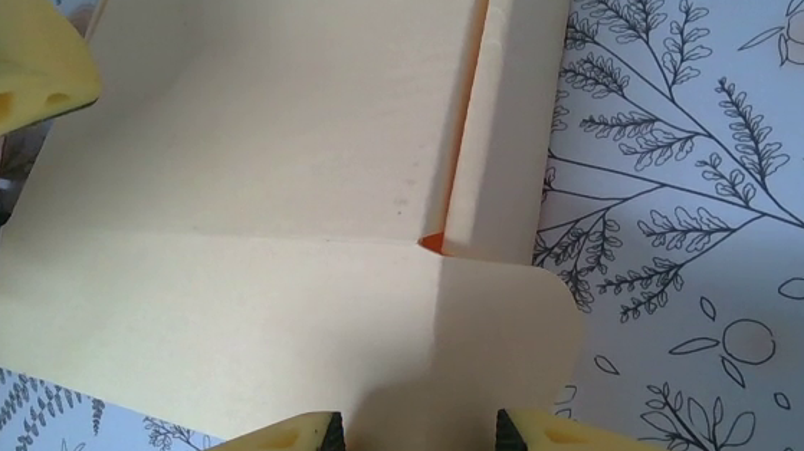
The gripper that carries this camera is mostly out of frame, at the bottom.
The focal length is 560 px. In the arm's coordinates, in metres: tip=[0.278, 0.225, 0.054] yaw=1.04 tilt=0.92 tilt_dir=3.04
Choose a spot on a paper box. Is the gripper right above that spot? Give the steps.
Paper box: pixel (328, 61)
Spot straight below the gripper: (421, 436)
Error right in the image ~ -0.015 m
Error up in the image ~ 0.075 m
Image right, in the arm's axes = (cos(yaw), sin(yaw)) = (cos(1.04), sin(1.04)) = (0.506, 0.862)
Image up, in the arm's axes = (-sin(yaw), cos(yaw)) = (-0.862, 0.506)
Move = error right * image right + error up * image up = -0.015 * (0.506, 0.862) + 0.075 * (-0.862, 0.506) = (-0.072, 0.025) m
Target = tip + move = (0.278, 0.225) + (-0.072, 0.025) = (0.206, 0.250) m
Distance to move = sqrt((-0.072)**2 + 0.025**2) = 0.076 m
Lined up (within 0.02 m)? 0.076 >= 0.02, so no
